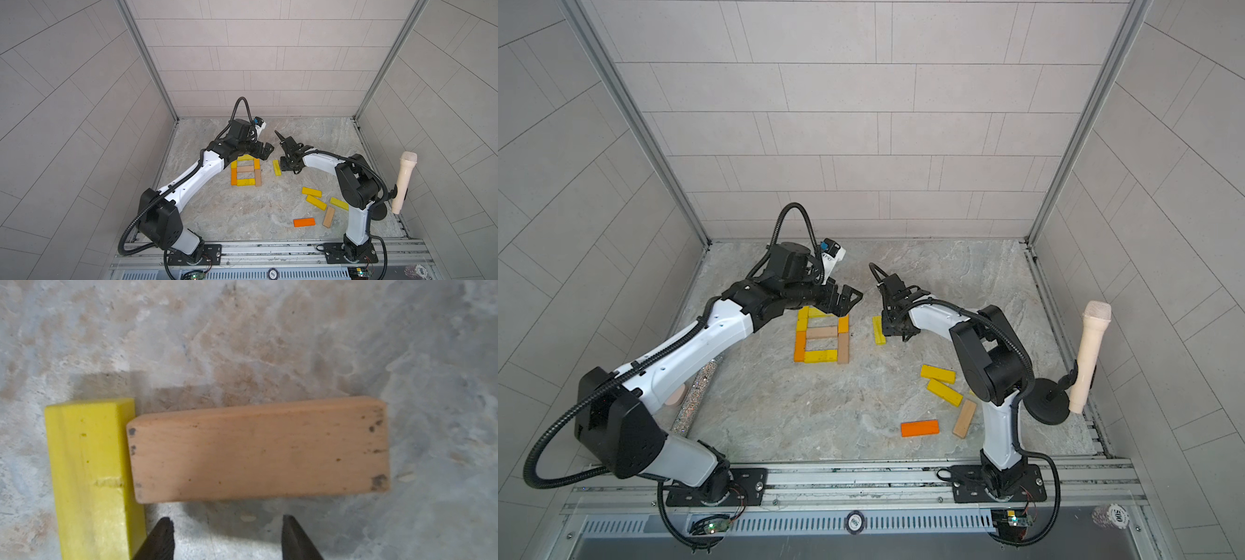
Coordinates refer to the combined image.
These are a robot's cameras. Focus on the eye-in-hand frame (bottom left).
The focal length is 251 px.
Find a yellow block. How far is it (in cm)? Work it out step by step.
Location: (93, 487)
Endpoints: (55, 501), (133, 494)
Size in pixels = √((133 − 55)² + (501 − 494)²) = 78 px
Physical size ≈ 3.1 cm
Distance = focal length × physical size / size in pixels = 251 × 3.1 / 78 = 10.0 cm
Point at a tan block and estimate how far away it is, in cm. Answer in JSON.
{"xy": [259, 451], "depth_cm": 8.8}
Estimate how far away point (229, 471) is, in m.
0.09
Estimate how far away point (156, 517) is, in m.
0.11
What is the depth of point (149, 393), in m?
0.11
